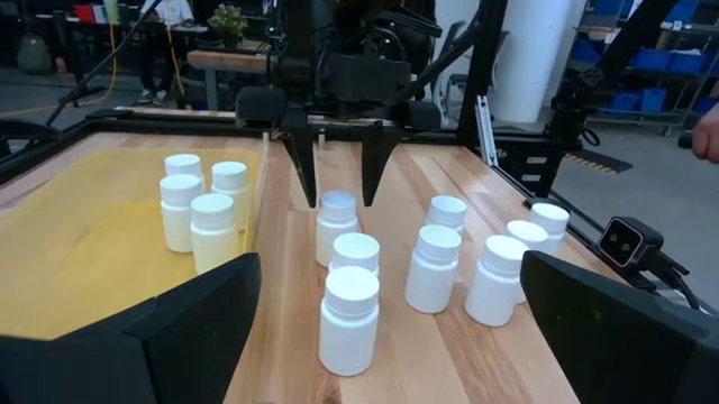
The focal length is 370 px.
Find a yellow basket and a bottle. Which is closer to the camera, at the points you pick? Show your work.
Yellow basket: at (88, 262), depth: about 33.9 cm
Bottle: at (351, 302), depth: about 22.6 cm
Depths: 22.6 < 33.9
Closer: bottle
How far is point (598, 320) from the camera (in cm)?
7.6
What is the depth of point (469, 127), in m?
0.76
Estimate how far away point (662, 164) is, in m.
3.29
